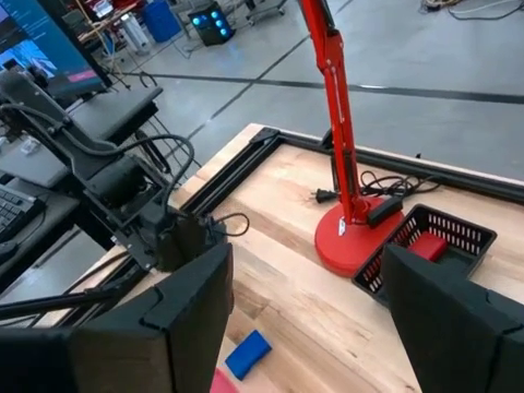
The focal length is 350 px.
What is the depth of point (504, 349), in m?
0.056
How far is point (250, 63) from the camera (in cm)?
407.0
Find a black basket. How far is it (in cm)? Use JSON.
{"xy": [469, 238], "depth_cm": 46.6}
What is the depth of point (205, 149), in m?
3.010
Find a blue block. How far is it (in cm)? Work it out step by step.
Position in the image: (251, 349)
Edge pixels: (232, 371), (263, 338)
Size in the image = sqrt((263 - 232)^2 + (371 - 338)^2) = 45 px
Physical size ≈ 6.2 cm
Distance = focal length * physical size / size in the image = 350 * 6.2 / 45 = 48.2 cm
